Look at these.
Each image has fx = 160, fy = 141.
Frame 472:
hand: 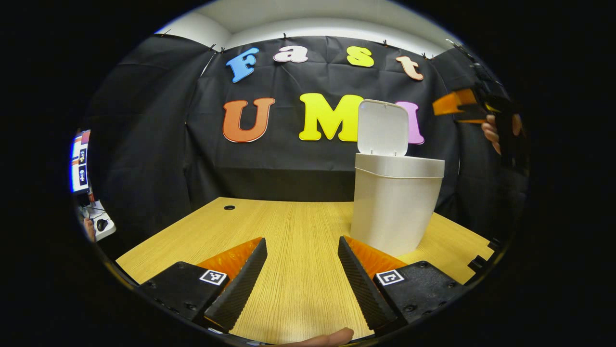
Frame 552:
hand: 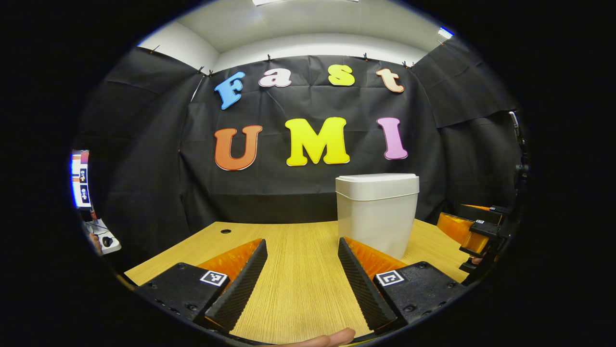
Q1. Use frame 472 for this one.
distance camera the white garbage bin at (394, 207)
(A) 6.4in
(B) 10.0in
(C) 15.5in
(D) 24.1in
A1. (B)

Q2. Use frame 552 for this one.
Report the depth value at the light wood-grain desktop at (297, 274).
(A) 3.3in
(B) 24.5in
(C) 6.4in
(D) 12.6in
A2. (D)

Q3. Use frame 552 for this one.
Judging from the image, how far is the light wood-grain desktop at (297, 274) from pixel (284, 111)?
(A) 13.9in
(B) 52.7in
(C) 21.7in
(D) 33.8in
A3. (D)

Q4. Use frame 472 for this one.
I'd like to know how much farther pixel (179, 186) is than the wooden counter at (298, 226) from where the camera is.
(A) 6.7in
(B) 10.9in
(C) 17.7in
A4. (A)

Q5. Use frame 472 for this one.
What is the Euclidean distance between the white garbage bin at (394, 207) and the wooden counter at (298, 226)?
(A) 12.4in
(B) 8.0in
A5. (A)

